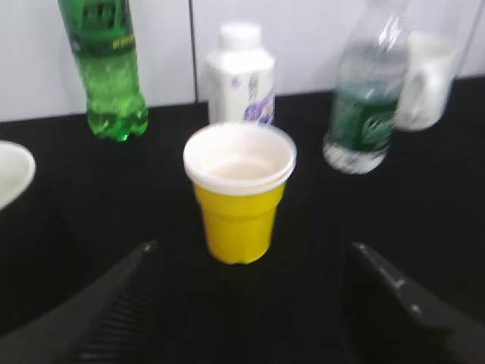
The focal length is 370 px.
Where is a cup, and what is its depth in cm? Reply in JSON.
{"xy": [239, 193], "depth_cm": 21.9}
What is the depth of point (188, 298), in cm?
24.1
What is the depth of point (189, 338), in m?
0.219
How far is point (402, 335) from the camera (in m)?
0.076
